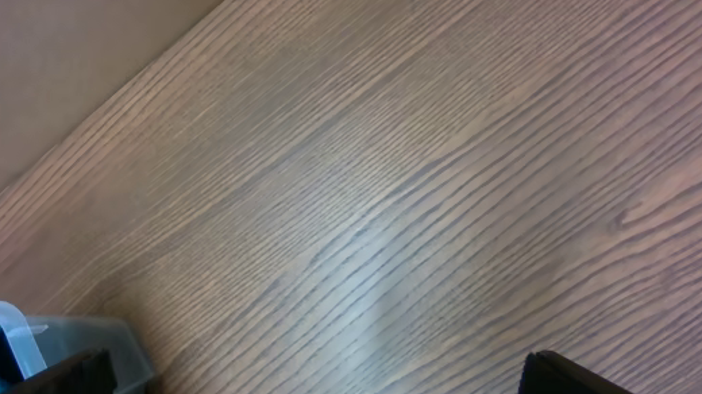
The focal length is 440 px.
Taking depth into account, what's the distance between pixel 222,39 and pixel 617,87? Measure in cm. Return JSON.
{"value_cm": 35.0}
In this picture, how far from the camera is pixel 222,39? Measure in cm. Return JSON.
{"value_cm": 42.8}
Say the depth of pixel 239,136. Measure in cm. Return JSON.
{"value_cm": 40.7}
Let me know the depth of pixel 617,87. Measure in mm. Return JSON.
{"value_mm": 364}
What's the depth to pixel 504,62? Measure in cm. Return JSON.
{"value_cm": 38.1}
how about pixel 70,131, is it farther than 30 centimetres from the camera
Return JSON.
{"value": true}
